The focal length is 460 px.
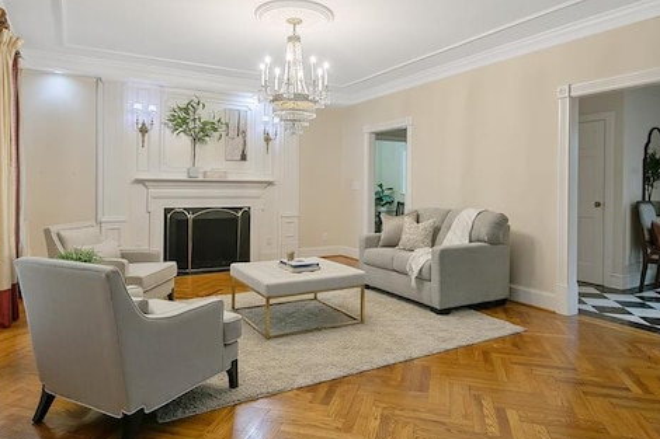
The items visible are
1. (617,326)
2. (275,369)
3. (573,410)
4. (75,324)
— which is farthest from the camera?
(617,326)

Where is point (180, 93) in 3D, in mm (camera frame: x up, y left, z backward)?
(1731, 2046, -6256)

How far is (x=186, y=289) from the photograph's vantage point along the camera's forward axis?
17.2 ft

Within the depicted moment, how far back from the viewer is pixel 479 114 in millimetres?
5177

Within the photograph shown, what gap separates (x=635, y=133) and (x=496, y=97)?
2.03 m

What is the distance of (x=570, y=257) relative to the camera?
4334 mm

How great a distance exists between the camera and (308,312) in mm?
4257

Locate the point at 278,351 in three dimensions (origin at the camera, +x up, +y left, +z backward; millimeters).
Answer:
(-932, 364, -3295)

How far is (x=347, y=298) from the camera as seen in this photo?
480 centimetres

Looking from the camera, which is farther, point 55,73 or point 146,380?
point 55,73

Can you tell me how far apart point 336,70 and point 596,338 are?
4131mm

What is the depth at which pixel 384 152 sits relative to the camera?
937cm

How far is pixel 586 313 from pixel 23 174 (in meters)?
5.64

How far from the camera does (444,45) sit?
4.78 m

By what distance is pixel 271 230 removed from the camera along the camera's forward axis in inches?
275

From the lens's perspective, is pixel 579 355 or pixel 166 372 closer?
pixel 166 372

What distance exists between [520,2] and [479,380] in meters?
2.91

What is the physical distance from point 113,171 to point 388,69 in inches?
146

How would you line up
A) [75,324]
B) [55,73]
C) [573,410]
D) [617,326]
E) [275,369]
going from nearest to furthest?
[75,324], [573,410], [275,369], [617,326], [55,73]

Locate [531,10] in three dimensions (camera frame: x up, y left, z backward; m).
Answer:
(1.76, -1.69, -3.85)

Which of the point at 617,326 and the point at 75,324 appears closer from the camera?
the point at 75,324

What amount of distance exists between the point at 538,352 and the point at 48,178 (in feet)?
17.8

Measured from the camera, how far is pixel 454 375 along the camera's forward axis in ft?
9.71
